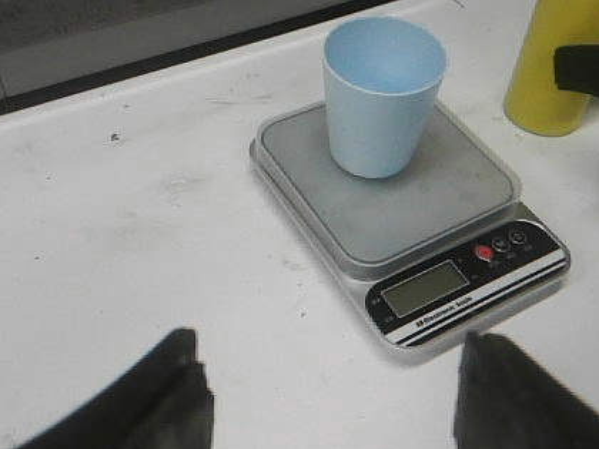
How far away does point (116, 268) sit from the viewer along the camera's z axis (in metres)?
0.455

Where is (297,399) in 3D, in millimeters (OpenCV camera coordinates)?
(-1, 99, 398)

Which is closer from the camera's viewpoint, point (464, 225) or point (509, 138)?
point (464, 225)

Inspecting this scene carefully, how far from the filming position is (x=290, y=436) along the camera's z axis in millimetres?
384

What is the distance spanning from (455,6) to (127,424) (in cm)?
64.9

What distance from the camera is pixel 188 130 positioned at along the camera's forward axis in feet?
1.773

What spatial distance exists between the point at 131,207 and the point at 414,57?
215mm

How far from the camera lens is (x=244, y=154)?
20.68 inches

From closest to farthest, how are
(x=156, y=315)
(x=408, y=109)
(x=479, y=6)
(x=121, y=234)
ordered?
(x=408, y=109) → (x=156, y=315) → (x=121, y=234) → (x=479, y=6)

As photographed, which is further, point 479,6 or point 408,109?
point 479,6

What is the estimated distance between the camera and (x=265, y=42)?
2.026 feet

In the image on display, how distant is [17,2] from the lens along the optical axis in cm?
48.3

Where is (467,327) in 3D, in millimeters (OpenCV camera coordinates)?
(100, 61, 413)

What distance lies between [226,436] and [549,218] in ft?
0.892

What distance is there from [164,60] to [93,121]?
0.087 metres

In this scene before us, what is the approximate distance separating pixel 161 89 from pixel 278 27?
0.414 feet

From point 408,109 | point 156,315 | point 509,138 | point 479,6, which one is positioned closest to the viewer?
point 408,109

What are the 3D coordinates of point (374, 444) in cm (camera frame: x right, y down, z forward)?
(4.1, 12.0, 38.2)

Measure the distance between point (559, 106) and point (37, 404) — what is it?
1.351 feet

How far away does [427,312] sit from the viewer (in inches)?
16.26

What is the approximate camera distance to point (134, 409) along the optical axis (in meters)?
0.090

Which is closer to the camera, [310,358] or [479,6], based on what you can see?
[310,358]

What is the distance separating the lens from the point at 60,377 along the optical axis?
1.331ft
